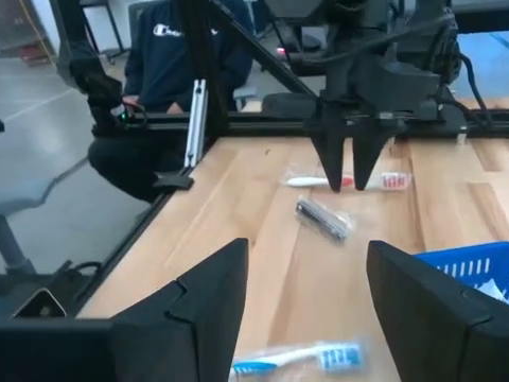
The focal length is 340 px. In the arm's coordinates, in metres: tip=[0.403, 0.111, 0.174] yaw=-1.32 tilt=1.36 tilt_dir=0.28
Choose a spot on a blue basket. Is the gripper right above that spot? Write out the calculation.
Blue basket: at (498, 261)
Where the gripper would land: below the picture
Offset right in the picture ≈ 0.152 m
Offset up in the picture ≈ 0.123 m
Picture right, in the arm's axes = (cos(yaw), sin(yaw)) = (cos(-1.32), sin(-1.32)) = (0.248, -0.969)
Picture up, in the arm's axes = (-sin(yaw), cos(yaw)) = (0.969, 0.248)
Move = offset right × picture right + offset up × picture up = 0.152 × (0.248, -0.969) + 0.123 × (0.969, 0.248) = (0.157, -0.117) m
Target = tip + move = (0.403, 0.111) + (0.157, -0.117) = (0.560, -0.006) m
Length of the move = √(0.157² + (-0.117)²) = 0.196 m
Lined up (within 0.02 m)? 0.196 ≥ 0.02, so no
